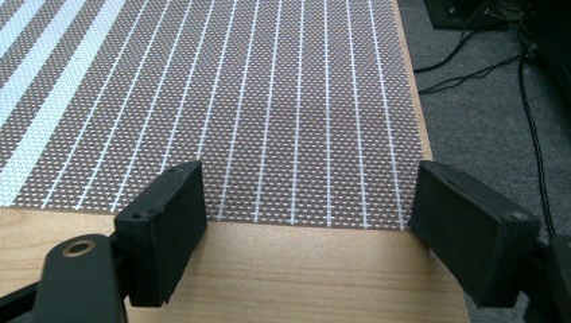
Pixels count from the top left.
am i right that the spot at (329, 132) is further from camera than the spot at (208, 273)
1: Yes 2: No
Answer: 1
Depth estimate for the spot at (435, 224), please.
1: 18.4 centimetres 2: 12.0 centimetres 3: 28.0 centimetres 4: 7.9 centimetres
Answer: 4
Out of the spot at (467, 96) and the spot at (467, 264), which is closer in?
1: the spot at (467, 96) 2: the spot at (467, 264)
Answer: 2
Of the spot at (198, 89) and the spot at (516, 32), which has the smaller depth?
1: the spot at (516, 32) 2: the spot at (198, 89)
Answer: 2
